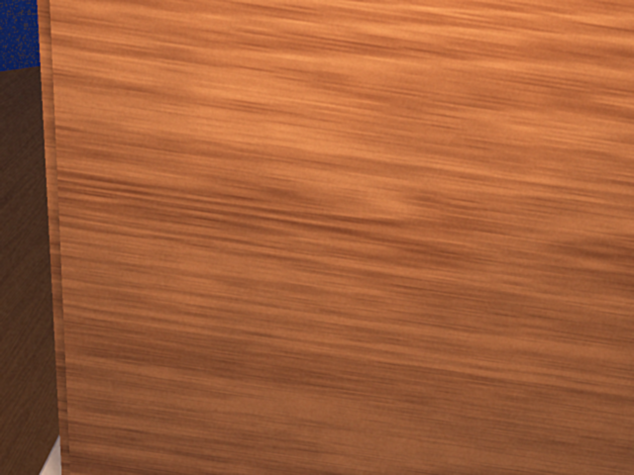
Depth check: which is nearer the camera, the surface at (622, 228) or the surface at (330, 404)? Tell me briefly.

The surface at (622, 228) sits closer.

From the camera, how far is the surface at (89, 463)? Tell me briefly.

Estimated at 52.2 cm.

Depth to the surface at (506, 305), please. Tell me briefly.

About 43.6 cm.

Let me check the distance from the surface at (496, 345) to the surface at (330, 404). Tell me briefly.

~11.1 cm

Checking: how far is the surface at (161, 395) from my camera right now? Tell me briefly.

Roughly 48.7 cm.

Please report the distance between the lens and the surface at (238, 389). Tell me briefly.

I'd estimate 48.0 cm.

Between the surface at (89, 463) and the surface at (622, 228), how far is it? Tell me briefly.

Just about 37.7 cm.

